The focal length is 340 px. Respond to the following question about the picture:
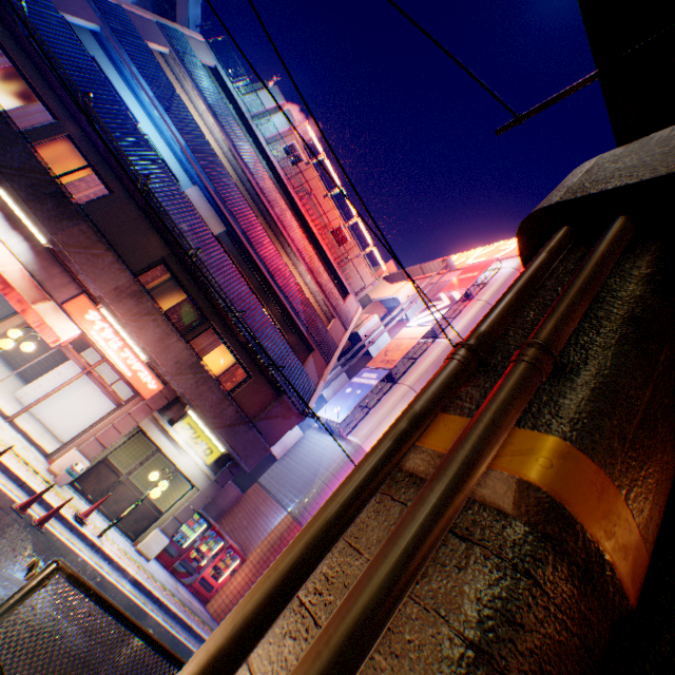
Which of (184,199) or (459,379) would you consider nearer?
(459,379)

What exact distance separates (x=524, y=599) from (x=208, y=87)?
2222 centimetres

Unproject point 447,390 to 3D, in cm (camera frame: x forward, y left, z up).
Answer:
(245, -80, -39)

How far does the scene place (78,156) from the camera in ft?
38.9

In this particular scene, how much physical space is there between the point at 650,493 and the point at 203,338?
1394cm

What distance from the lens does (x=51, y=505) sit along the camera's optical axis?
9219mm

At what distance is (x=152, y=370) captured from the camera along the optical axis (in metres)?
12.2

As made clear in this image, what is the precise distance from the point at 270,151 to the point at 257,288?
1060 centimetres

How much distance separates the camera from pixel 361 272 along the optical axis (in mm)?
25031

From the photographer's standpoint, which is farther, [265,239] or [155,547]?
[265,239]

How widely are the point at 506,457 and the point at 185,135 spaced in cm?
1706

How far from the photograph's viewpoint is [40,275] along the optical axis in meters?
10.7

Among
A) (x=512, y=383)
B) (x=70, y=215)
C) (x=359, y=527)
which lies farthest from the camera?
(x=70, y=215)

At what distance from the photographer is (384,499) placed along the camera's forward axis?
2.30m

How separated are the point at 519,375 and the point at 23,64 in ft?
54.9

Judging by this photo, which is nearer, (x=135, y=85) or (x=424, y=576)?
(x=424, y=576)

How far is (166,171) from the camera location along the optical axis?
1260 cm

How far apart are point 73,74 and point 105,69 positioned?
3762mm

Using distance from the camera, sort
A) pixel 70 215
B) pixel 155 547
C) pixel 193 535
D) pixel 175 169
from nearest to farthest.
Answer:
pixel 70 215 → pixel 155 547 → pixel 193 535 → pixel 175 169

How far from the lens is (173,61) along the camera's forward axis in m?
16.3

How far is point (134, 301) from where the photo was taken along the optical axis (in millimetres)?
11086

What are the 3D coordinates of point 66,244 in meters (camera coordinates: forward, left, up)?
(10.19, 8.17, 2.82)

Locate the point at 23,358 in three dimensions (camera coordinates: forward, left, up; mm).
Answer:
(15039, 13982, -916)
